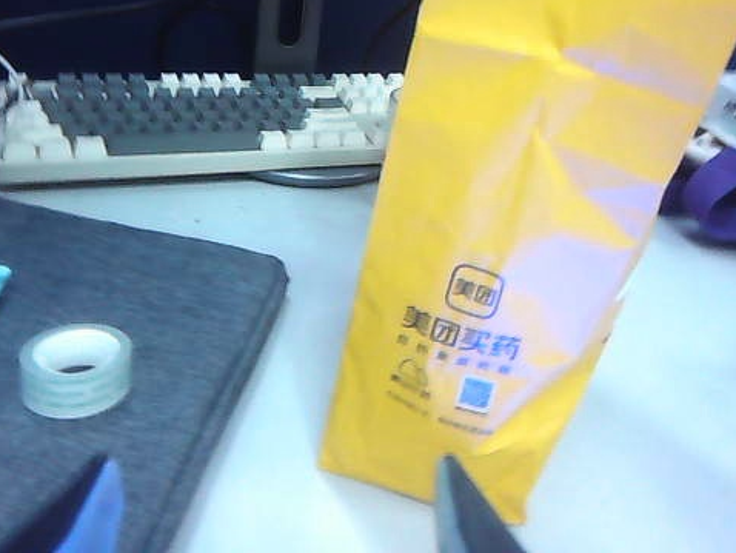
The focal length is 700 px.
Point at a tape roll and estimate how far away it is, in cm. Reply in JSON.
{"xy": [76, 370], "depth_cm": 31.6}
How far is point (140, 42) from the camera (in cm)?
67.5
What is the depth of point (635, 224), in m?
0.246
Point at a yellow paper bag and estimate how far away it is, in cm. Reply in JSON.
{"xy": [561, 153], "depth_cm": 23.6}
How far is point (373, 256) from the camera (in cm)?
28.1
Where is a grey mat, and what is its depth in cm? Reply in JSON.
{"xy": [68, 430], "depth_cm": 29.6}
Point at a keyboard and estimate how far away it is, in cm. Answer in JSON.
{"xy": [191, 119], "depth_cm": 58.2}
